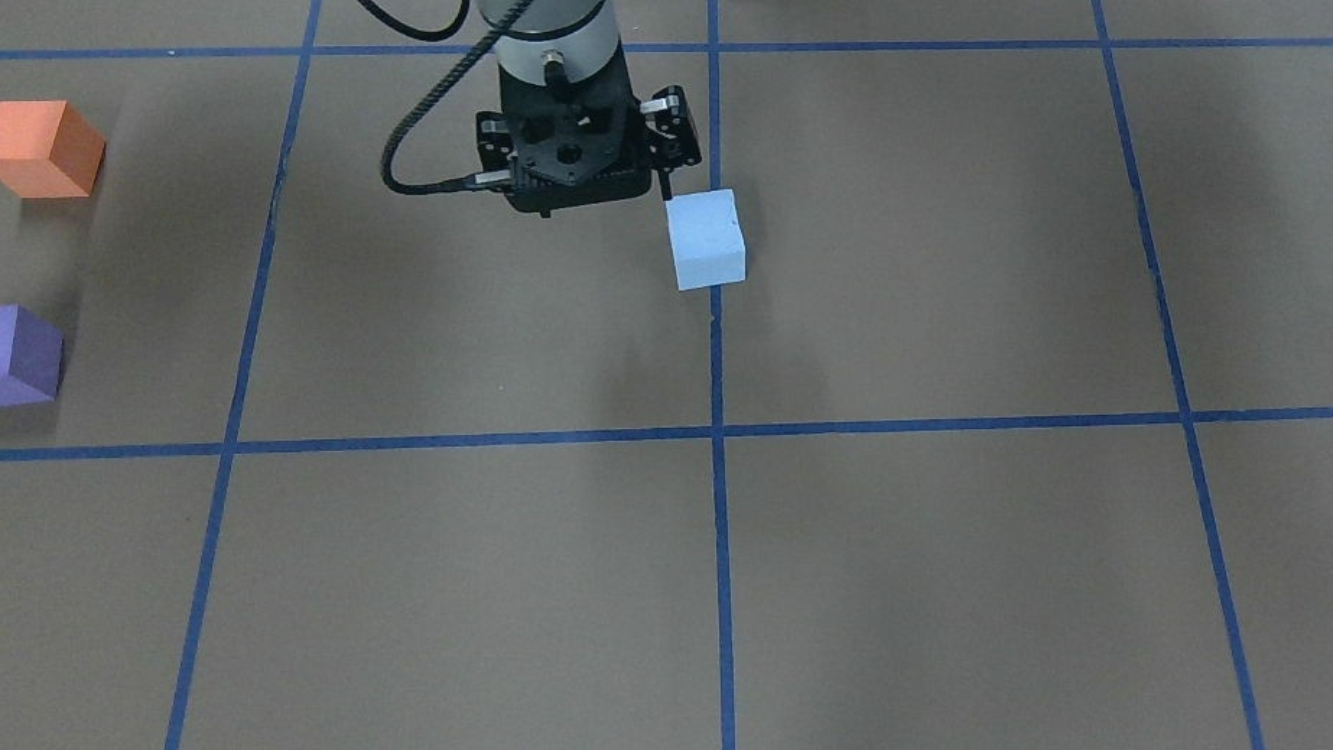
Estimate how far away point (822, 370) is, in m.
0.858
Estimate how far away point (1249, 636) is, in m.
0.783
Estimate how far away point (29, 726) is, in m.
0.722
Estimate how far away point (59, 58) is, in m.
0.962
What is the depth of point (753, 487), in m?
0.816
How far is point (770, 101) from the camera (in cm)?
97.3
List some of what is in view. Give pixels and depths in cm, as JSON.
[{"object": "purple foam block", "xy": [2, 356], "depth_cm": 77.0}]
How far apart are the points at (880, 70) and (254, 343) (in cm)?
62.4
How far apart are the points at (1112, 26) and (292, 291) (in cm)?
82.9
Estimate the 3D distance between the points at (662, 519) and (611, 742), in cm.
16.6
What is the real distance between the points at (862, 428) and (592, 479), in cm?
22.6
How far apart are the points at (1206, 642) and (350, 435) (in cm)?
70.2
